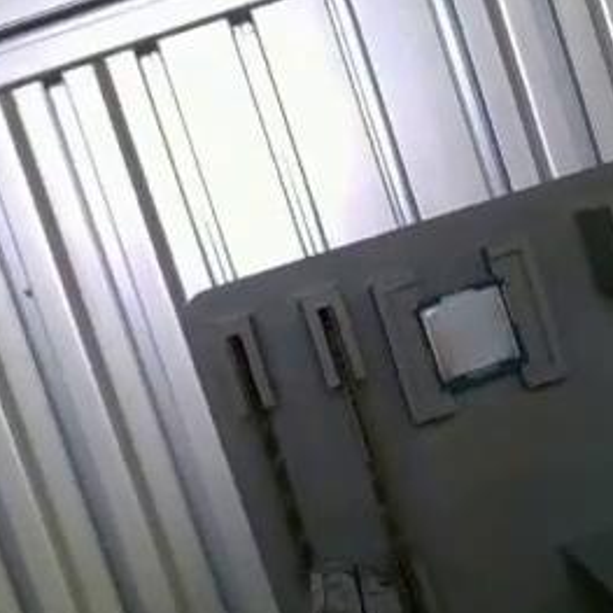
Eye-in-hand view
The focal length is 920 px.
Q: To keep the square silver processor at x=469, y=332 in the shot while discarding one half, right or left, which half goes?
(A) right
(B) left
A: (B) left
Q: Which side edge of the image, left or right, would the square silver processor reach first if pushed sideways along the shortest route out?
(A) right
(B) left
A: (A) right
